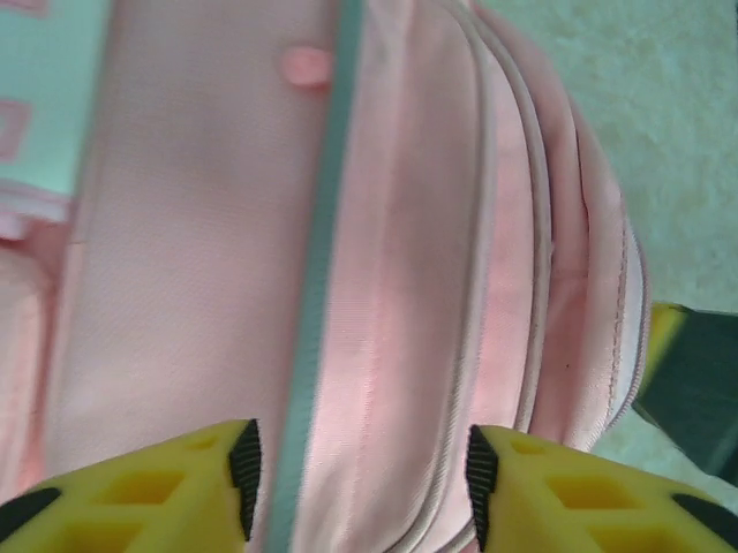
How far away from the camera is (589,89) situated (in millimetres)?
454

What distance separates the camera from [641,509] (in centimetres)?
6.0

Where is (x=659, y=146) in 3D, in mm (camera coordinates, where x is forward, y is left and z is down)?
(499, -331, -148)

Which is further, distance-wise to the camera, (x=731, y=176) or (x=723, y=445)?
(x=731, y=176)

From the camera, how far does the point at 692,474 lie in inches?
19.72

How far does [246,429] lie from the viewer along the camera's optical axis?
0.280 ft

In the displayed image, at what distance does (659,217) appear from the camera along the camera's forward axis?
0.495 meters

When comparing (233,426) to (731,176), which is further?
(731,176)

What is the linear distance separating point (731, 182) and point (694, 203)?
8.4 centimetres

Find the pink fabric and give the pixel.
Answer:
(404, 265)

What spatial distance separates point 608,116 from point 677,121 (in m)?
0.120

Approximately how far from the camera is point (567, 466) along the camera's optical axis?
7.2 cm

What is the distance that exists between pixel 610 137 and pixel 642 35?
0.443 feet

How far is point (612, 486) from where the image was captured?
6.8 cm

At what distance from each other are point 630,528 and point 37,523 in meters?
0.076

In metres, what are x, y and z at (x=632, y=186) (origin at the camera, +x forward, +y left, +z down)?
(0.478, -0.288, -0.100)

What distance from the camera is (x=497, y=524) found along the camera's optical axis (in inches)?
3.02

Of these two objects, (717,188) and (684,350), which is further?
(717,188)
